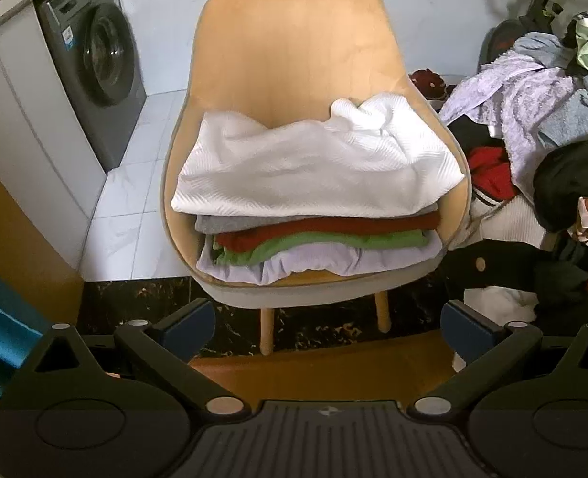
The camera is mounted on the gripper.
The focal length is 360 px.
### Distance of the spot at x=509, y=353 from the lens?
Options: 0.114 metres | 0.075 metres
0.075 metres

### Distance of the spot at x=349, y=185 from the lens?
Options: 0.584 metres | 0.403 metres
0.584 metres

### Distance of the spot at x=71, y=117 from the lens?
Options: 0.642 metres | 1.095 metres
1.095 metres

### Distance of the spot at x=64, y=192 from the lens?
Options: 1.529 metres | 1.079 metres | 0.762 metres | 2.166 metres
1.079 metres

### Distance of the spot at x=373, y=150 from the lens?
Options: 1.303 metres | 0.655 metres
0.655 metres

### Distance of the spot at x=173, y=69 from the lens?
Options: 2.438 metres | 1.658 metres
1.658 metres

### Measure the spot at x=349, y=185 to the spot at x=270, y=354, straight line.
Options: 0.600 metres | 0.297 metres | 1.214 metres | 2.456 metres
0.600 metres

